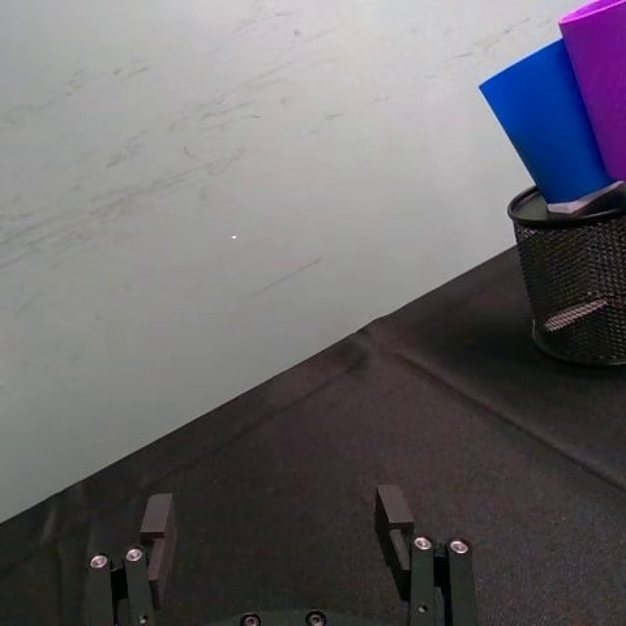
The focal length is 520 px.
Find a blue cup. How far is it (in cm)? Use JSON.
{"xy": [535, 101], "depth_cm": 26.2}
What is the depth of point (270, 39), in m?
0.644
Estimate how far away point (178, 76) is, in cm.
62.0
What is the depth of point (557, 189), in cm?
28.5
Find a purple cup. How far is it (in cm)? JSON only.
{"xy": [616, 39], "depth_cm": 23.3}
